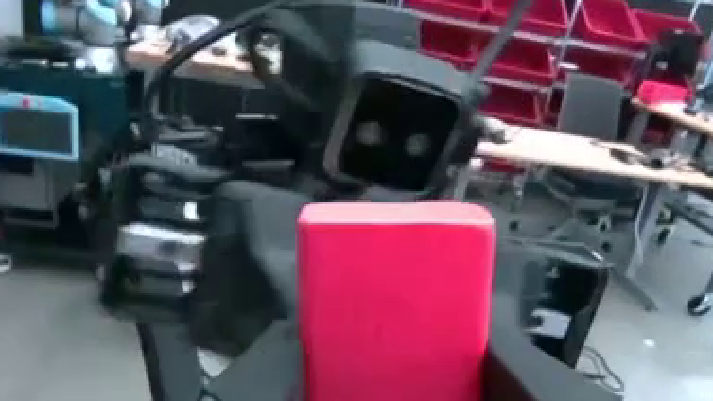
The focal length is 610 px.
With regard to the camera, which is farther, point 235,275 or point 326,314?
point 235,275

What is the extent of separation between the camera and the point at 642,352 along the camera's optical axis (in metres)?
2.916

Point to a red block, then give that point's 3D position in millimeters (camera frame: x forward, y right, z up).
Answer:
[392,383], at (95, 6, -29)

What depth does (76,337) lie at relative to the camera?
7.245 ft

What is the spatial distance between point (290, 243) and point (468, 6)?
432.3 centimetres

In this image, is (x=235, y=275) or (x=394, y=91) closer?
(x=235, y=275)

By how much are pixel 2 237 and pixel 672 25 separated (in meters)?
4.820

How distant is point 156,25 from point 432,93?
3.079 meters

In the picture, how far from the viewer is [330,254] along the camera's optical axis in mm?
91

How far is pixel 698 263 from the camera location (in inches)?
163.57

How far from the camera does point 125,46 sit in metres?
2.418

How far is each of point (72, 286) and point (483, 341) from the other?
2747 millimetres

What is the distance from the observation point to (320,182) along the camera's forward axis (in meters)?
0.249

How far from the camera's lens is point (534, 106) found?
4.438 m

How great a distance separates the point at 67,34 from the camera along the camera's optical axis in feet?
7.507

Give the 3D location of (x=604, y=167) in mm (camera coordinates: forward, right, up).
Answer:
(3074, 1230, 160)

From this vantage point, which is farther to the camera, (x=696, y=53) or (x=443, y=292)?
(x=696, y=53)

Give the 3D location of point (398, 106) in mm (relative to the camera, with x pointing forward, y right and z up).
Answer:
(227, 15, 34)
